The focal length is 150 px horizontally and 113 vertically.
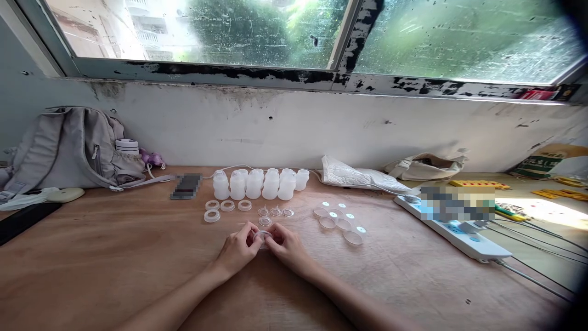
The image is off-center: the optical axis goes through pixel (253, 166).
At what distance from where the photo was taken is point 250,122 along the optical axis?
0.565m

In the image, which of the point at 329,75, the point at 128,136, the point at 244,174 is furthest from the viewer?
the point at 128,136

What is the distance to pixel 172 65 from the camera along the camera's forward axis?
18.38 inches

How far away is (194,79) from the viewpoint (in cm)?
50.0

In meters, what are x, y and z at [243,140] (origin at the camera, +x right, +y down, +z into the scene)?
(-0.042, -0.143, 0.612)

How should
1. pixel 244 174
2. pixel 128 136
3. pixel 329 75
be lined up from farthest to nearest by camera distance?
1. pixel 128 136
2. pixel 329 75
3. pixel 244 174

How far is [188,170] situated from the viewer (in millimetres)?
652

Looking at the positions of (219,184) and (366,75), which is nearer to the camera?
(219,184)

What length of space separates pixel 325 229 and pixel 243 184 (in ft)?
0.926

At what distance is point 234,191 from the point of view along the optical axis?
466mm

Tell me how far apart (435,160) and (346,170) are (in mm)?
525

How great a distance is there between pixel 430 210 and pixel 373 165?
31.0 centimetres

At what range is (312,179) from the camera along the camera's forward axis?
613 mm

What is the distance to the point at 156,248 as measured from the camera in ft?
1.084

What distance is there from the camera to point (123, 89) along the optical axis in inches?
18.93

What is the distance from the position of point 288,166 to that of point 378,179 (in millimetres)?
348

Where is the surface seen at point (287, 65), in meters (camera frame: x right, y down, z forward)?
(0.113, -0.445, 0.486)

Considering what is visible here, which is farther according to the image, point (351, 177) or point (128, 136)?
point (128, 136)

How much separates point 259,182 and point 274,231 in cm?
18.7

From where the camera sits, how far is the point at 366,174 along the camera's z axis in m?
0.546

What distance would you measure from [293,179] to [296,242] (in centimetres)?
22.1

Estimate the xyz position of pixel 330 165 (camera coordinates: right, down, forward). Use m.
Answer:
(0.305, -0.002, 0.578)

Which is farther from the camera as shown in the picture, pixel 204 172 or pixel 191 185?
pixel 204 172
